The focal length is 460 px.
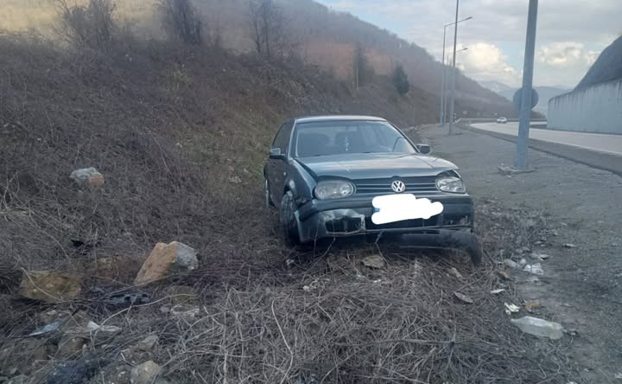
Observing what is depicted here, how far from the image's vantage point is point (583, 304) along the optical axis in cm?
380

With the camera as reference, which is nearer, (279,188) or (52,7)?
(279,188)

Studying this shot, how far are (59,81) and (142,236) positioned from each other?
6.59 meters

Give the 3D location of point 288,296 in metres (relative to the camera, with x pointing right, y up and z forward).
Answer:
(-0.18, -0.84, 3.71)

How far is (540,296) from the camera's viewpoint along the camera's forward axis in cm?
405

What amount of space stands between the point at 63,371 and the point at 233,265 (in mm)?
1952

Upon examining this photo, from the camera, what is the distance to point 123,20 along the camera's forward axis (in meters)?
17.3

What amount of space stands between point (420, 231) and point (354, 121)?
2192mm

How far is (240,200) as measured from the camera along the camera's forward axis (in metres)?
8.55

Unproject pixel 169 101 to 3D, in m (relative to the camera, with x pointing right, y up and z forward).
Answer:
(-4.00, 2.55, 13.03)

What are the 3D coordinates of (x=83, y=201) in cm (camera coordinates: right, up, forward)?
(-304, -12, 614)

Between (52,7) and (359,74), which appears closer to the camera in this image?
(52,7)

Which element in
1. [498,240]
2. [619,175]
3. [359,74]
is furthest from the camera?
[359,74]

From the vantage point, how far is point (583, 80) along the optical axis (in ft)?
202

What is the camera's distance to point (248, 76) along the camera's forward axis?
19.9m

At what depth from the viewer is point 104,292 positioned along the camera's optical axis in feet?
12.8

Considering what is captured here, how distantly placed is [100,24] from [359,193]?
14.1 metres

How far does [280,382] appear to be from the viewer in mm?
2662

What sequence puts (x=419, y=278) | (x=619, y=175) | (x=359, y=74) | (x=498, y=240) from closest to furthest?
(x=419, y=278), (x=498, y=240), (x=619, y=175), (x=359, y=74)

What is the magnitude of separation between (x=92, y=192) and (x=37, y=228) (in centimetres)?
127

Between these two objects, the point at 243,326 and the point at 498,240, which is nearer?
the point at 243,326

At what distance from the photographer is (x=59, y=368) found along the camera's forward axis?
2.79 metres

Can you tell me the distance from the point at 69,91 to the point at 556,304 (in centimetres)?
1028
